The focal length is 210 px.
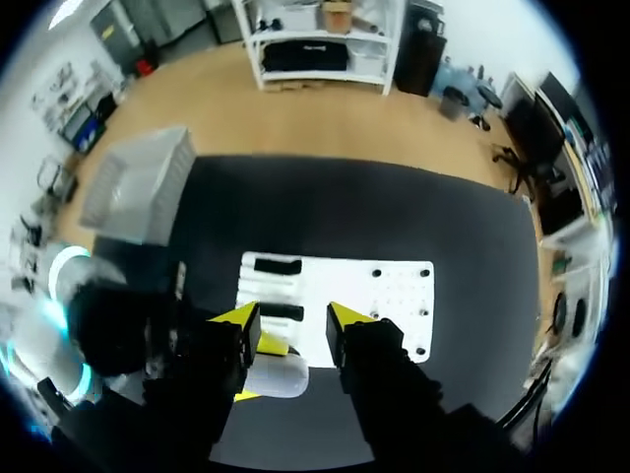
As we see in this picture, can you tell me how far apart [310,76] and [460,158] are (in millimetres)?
1397

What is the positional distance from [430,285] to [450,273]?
0.159 ft

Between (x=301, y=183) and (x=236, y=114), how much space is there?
1550mm

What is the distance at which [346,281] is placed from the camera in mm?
286

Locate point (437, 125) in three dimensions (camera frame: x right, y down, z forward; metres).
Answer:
(1.142, -0.880, 1.317)

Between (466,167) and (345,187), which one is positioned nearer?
(345,187)

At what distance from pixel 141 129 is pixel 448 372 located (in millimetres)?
2915

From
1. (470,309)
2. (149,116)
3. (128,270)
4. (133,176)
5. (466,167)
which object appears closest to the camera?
(470,309)

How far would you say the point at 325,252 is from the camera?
1.009 ft

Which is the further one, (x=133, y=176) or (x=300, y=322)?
(x=133, y=176)

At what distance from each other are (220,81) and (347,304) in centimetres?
249.5

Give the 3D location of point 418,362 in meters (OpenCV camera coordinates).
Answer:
(0.177, 0.200, 0.232)

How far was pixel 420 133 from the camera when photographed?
129.3 cm

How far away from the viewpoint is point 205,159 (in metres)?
0.397

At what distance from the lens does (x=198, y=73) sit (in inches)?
76.03

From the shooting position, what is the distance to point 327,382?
0.794ft

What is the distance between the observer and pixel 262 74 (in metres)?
1.464

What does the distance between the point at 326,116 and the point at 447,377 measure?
5.304ft

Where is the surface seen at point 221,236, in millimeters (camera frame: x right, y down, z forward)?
(-134, 10, 333)

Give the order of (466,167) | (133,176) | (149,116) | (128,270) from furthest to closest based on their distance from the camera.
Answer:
(149,116), (466,167), (133,176), (128,270)

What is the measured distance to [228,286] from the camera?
0.994 ft

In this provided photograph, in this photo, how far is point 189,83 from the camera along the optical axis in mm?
1858

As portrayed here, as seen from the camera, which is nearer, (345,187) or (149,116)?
(345,187)
